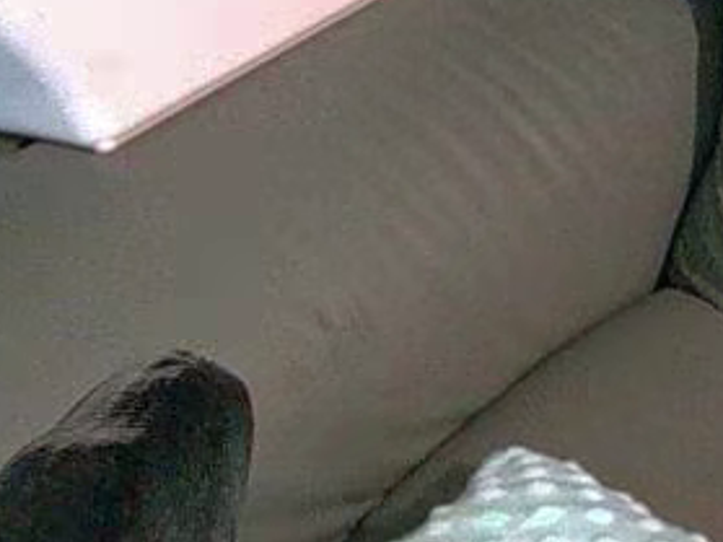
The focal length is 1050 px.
<question>what is distance of the surface at (229, 491) to the camera
Use millimetres.</question>
<answer>It's about 99 mm away.</answer>
<question>For this image, determine the depth of the surface at (524, 255). Use millimetres.</question>
<answer>Somewhere near 551 mm.</answer>
<question>distance camera the surface at (327, 195)
Use millimetres.</question>
<answer>That's 517 mm.</answer>
<question>Any idea how far the surface at (229, 491) is from the surface at (327, 195)? Use millimetres.</question>
<answer>It's about 422 mm.</answer>
<question>Can you tell how far the surface at (485, 449) is from the camera? Use millimetres.</question>
<answer>Looks like 528 mm.</answer>
<question>How far is the surface at (524, 255) away from the surface at (307, 162)? Use millimetres.</question>
<answer>Somewhere around 121 mm.</answer>
<question>Find the distance between the surface at (410, 449) and the camera. Use millimetres.</question>
<answer>Roughly 526 mm.</answer>
